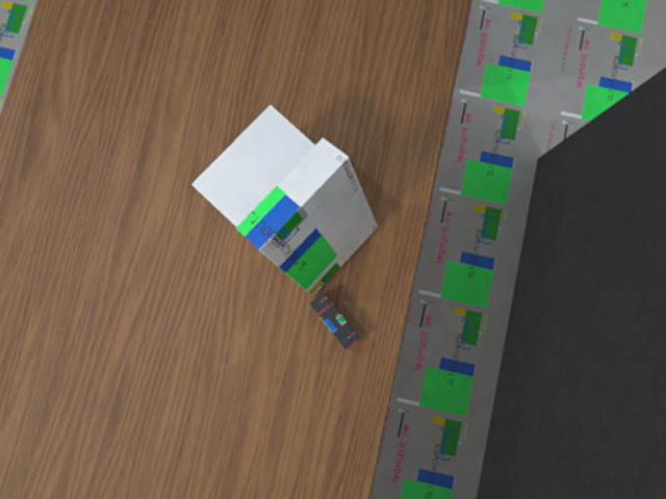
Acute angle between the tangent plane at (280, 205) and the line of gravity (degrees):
70°
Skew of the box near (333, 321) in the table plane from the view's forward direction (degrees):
38°
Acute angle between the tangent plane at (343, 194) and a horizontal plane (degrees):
70°
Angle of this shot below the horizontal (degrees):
83°
